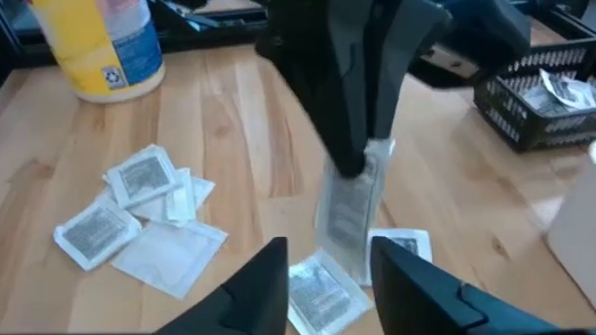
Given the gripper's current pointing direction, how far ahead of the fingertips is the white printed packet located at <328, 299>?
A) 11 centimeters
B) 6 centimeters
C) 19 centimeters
A
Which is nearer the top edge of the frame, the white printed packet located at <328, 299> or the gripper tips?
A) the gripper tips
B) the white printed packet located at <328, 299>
A
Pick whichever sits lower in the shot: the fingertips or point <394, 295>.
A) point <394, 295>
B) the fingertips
A
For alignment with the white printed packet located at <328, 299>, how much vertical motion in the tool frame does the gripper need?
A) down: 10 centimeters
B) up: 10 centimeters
A
